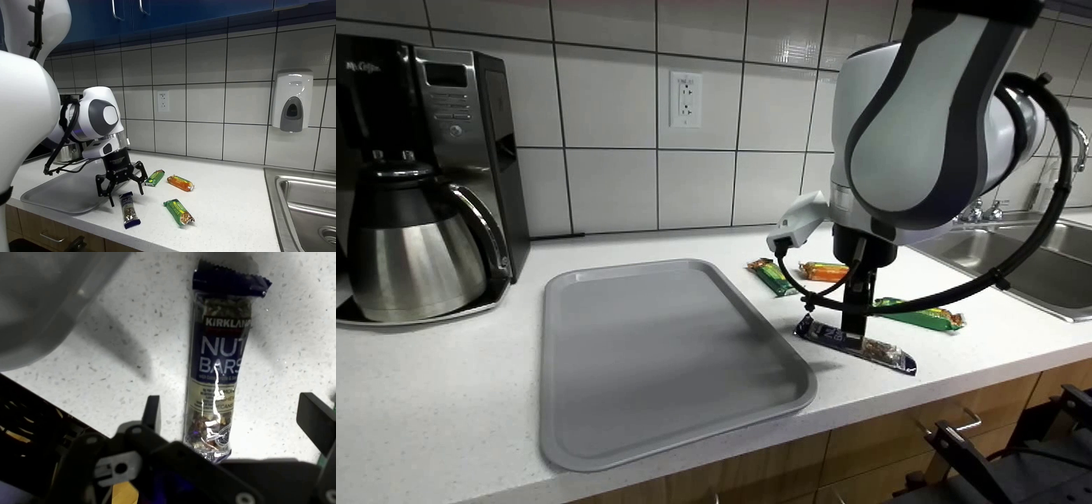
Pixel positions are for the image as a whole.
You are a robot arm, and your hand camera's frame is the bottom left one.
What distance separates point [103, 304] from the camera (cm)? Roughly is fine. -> ~16 cm.
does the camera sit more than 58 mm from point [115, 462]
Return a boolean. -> True
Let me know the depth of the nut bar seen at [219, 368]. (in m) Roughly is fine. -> ~0.17 m.
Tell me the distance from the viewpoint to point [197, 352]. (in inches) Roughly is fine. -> ~7 in.
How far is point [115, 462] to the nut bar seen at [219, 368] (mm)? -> ~93 mm.
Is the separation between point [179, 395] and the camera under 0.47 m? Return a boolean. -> True
